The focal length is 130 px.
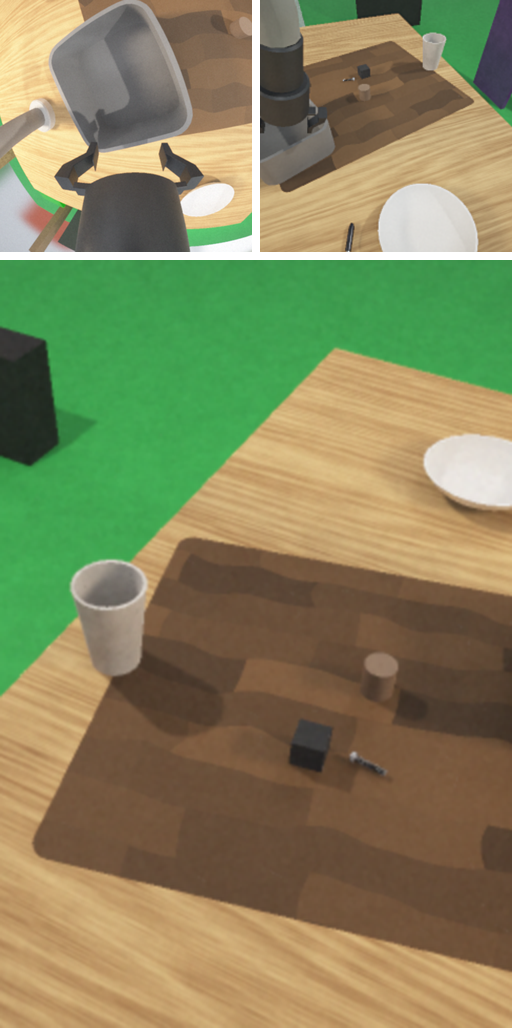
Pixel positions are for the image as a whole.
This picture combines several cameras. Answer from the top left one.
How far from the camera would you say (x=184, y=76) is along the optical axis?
188 mm

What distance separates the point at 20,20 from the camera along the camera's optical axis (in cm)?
19.6

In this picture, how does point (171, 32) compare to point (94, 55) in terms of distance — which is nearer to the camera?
point (171, 32)

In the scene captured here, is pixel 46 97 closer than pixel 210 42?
No

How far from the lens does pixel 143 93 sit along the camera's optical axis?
0.216m

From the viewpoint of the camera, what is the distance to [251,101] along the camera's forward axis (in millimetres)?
164

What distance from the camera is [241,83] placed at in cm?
15.9

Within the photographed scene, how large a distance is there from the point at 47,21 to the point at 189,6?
29.4cm

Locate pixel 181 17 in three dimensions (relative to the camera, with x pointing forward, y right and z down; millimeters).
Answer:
(146, 92, -175)

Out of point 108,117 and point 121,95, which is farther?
point 108,117

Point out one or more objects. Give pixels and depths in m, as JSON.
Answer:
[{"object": "bowl", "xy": [207, 199], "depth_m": 0.278}, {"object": "bin", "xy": [121, 79], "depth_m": 0.214}, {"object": "cylinder", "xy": [235, 34], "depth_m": 0.120}]

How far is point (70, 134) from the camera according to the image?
0.990ft

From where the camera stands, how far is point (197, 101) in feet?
0.652

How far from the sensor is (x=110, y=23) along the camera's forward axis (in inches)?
5.67

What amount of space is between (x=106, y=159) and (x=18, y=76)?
1.168 feet

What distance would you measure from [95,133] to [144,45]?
0.169 m

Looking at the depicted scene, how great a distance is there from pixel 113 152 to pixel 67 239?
2.334m

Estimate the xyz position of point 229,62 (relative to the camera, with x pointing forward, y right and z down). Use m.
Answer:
(0.153, 0.176, -0.107)
